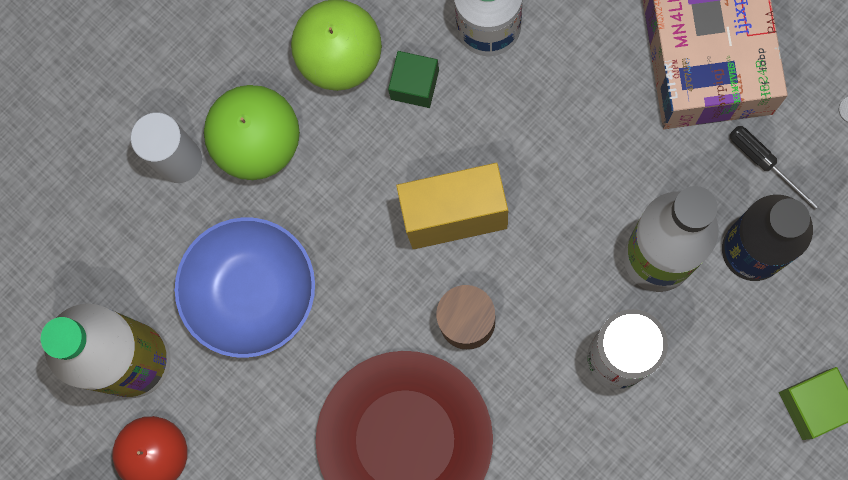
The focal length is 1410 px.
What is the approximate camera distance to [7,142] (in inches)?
49.58

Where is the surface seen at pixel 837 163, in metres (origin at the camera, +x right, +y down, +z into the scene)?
(0.357, -0.066, 1.218)

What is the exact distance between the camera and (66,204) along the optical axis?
1247 millimetres

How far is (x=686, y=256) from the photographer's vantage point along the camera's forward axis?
1055 millimetres

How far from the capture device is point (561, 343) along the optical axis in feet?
3.952

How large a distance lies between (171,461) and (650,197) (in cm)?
46.4

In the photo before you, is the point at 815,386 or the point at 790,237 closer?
the point at 790,237

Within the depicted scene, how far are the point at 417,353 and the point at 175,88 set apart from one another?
0.324 m

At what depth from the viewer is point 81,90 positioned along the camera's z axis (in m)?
1.264

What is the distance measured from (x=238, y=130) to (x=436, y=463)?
325 millimetres

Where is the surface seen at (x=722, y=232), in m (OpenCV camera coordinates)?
(0.257, -0.006, 1.213)

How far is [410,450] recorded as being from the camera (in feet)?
3.911

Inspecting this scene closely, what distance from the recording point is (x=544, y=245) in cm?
121.9

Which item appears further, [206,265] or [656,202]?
[206,265]

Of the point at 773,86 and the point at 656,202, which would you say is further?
the point at 773,86

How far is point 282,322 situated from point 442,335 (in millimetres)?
138

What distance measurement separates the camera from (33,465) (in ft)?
3.972
